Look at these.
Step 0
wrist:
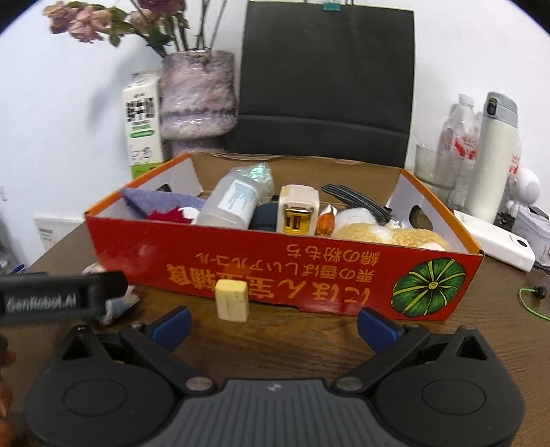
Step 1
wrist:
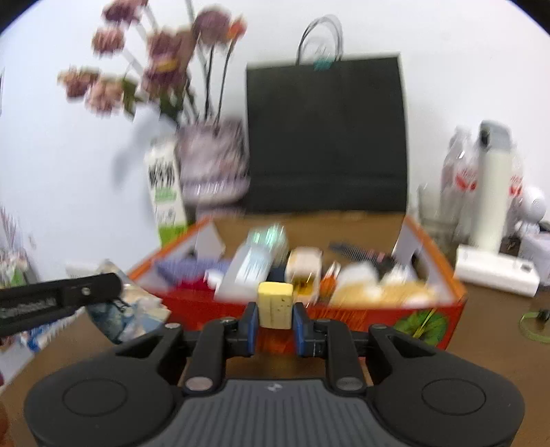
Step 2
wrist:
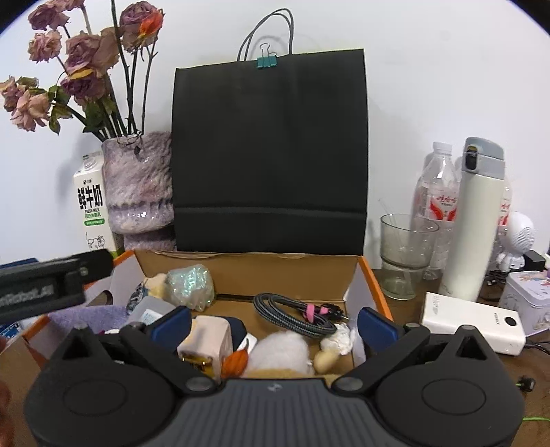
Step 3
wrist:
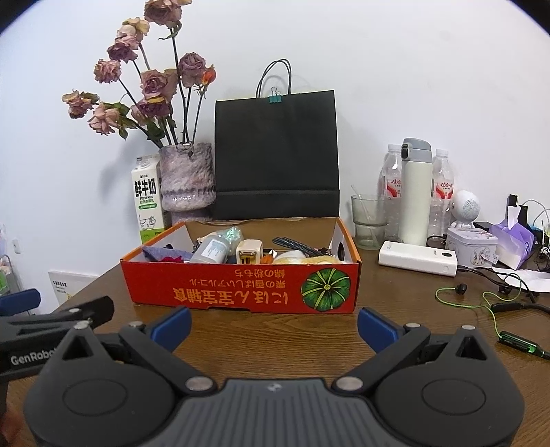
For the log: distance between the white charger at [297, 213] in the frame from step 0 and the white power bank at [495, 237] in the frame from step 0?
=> About 11.6 inches.
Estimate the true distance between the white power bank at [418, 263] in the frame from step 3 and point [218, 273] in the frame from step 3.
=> My estimate is 13.0 inches.
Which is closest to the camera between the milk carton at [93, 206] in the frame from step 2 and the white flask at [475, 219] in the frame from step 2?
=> That would be the white flask.
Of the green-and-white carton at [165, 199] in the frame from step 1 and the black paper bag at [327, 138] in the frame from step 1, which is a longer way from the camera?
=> The green-and-white carton, by depth.
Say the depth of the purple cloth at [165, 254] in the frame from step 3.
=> The depth is 15.3 inches.
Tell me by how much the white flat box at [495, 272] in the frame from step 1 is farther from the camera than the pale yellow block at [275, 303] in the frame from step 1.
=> That's about 5.3 inches.
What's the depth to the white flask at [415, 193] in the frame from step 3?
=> 16.9 inches.
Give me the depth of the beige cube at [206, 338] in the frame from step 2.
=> It's 7.1 inches away.
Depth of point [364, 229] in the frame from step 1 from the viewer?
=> Looks like 15.1 inches.
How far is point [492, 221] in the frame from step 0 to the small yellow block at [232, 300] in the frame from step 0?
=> I'd say 16.5 inches.
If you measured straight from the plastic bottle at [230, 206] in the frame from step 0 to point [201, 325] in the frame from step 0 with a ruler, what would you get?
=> About 3.8 inches apart.
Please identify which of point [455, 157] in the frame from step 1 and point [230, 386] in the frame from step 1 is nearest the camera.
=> The closer one is point [230, 386] in the frame from step 1.
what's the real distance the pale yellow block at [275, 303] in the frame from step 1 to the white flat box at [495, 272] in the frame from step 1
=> About 13.3 inches, straight-line.
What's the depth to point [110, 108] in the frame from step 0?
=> I'd estimate 18.3 inches.
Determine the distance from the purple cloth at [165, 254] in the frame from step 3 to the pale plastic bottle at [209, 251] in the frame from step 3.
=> That's roughly 3.6 inches.
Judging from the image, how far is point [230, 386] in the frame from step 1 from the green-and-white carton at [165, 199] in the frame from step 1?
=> Close to 19.5 inches.
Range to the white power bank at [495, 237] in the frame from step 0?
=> About 10.2 inches from the camera.
